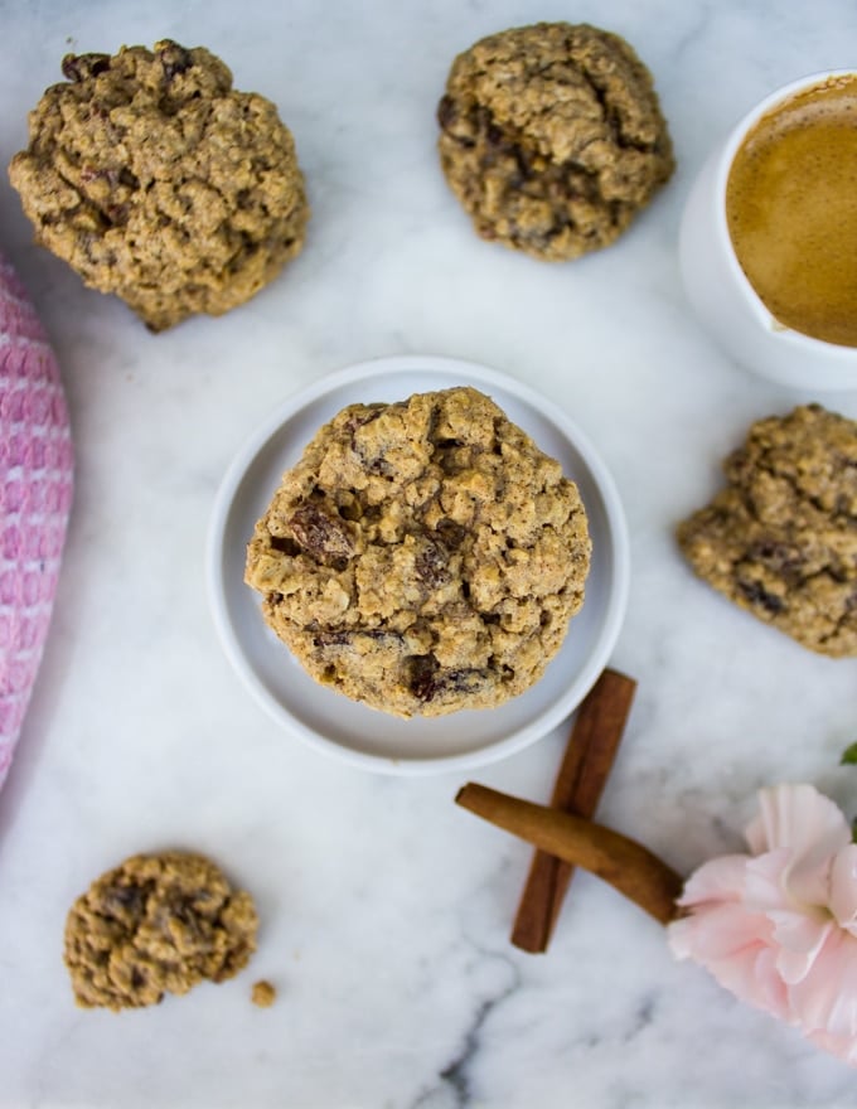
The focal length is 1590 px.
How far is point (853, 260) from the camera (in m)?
0.398
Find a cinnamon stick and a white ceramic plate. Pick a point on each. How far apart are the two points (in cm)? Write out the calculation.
Cinnamon stick: at (575, 800), depth ≈ 42.5 cm
White ceramic plate: at (340, 711), depth ≈ 40.0 cm
Difference in the image plane ≈ 6.7 cm
Depth difference = 42.5 - 40.0 = 2.5 cm
Straight-line distance = √(difference in the image plane² + depth difference²) = √(6.7² + 2.5²) = 7.2 cm
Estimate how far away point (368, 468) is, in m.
0.349
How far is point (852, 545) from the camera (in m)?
0.405
